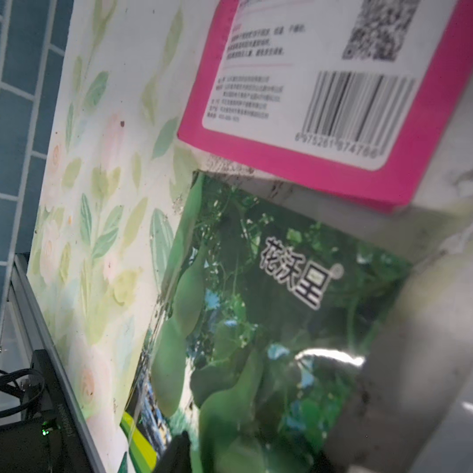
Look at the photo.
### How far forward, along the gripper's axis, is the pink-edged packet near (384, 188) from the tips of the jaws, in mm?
Roughly 22 mm.

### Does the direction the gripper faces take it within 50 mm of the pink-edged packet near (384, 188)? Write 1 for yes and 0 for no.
0

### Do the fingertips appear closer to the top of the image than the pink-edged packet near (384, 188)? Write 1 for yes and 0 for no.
0.

